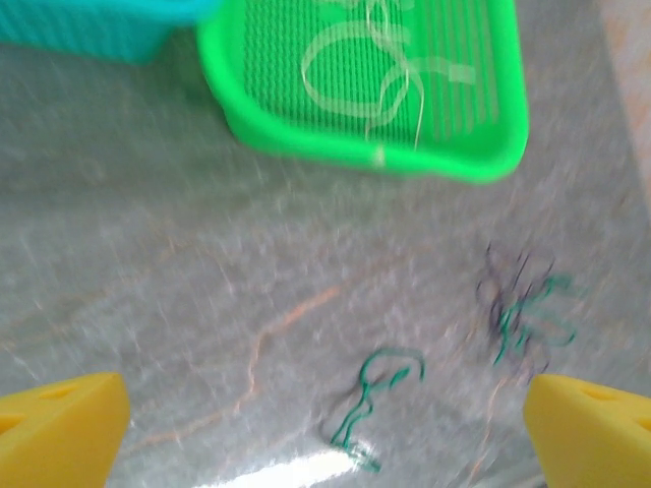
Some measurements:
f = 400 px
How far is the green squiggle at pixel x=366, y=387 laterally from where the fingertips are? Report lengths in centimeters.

right by 3.4

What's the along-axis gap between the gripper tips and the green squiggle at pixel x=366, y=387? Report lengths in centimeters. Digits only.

17.6

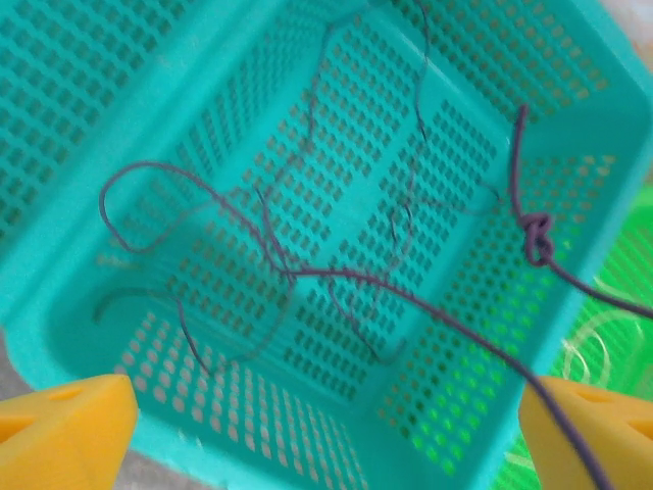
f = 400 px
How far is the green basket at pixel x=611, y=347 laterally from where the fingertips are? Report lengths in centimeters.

right by 29.9

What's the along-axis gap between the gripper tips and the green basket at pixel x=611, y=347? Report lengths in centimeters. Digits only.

26.4

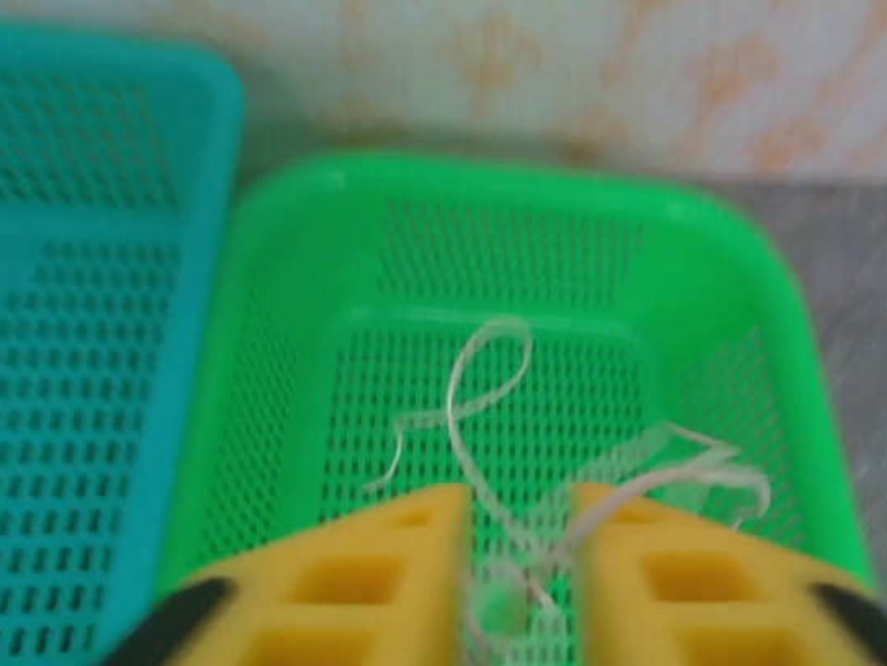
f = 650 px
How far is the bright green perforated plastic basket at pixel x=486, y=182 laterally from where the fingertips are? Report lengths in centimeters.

left by 1.6

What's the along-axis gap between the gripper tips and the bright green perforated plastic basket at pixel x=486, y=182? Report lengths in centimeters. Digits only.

22.2

